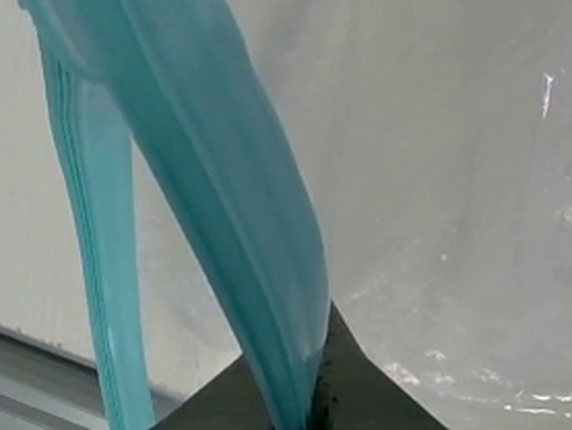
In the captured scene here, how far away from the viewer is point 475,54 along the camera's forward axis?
245 millimetres

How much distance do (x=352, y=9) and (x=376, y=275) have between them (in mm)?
92

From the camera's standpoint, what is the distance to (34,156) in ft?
0.982

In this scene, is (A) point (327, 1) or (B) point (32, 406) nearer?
(A) point (327, 1)

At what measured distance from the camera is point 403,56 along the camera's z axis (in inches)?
9.86

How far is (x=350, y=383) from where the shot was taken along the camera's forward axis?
105mm

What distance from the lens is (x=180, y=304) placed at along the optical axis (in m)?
0.323

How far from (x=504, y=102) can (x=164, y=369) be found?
0.180 metres

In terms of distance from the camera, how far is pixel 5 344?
353 millimetres

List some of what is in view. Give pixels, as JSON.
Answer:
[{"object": "zipper", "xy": [226, 166]}]

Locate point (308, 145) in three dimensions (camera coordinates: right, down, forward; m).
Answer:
(0.006, -0.024, 0.258)

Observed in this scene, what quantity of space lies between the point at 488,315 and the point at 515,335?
12mm

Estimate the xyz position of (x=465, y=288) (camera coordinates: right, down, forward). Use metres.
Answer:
(0.062, 0.024, 0.280)

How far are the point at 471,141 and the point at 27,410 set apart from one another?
0.765ft

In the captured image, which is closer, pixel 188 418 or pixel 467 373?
pixel 188 418

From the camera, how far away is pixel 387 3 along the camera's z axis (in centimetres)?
24.5

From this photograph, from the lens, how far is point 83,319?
0.331 metres

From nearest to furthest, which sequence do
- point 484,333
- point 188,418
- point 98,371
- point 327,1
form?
point 188,418
point 327,1
point 484,333
point 98,371
